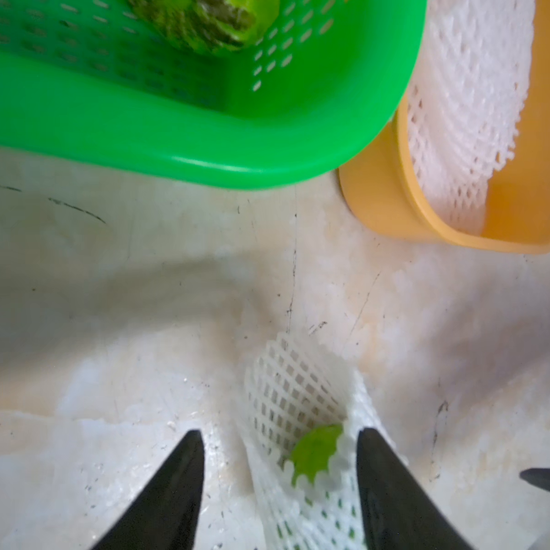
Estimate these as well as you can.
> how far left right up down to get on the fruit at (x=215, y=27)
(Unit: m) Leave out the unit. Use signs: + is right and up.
[-0.025, 0.113]
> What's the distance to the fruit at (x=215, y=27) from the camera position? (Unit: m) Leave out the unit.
0.121
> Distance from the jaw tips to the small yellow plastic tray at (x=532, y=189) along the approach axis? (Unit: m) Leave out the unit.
0.158
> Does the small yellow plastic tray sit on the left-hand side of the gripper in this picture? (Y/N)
N
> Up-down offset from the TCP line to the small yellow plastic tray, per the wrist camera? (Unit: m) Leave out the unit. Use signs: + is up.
0.038
